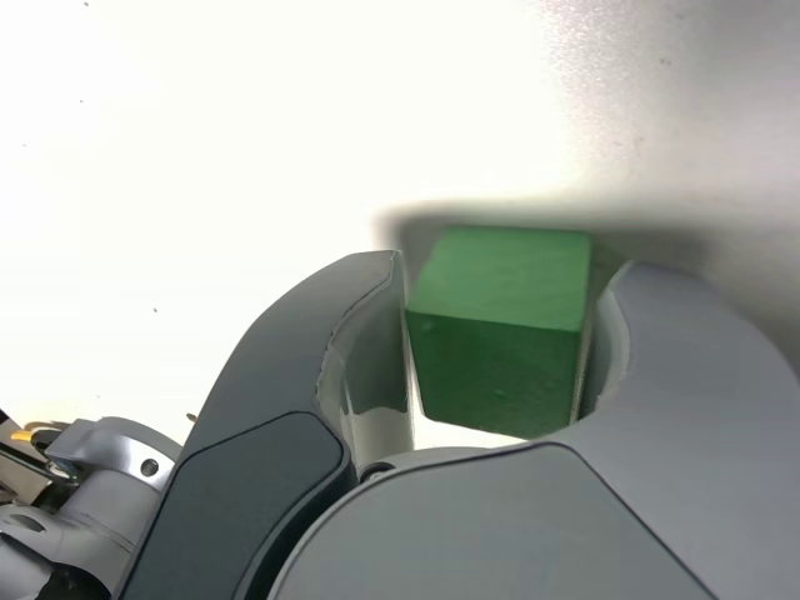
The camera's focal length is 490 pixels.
0.9in: is the green cube located at [495, 309] wider than that? Return JSON.

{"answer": true}

Tell me how long the green cube located at [495, 309] is, end to end. In inches, please. No need to be exact. Return JSON.

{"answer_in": 2}

Give the depth of the green cube located at [495, 309] relative to the camera. In inches, please. No need to be exact. Return JSON.

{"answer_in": 4}

